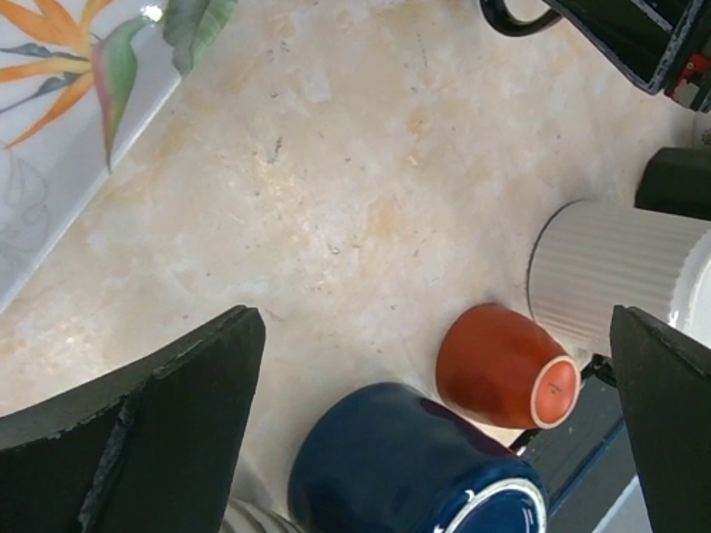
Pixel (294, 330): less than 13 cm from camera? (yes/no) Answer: No.
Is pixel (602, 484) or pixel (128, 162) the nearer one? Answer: Pixel (128, 162).
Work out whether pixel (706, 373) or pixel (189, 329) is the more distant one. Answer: Pixel (189, 329).
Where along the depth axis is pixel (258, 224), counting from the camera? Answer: 25.6 cm.
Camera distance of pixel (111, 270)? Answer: 23.0 cm.
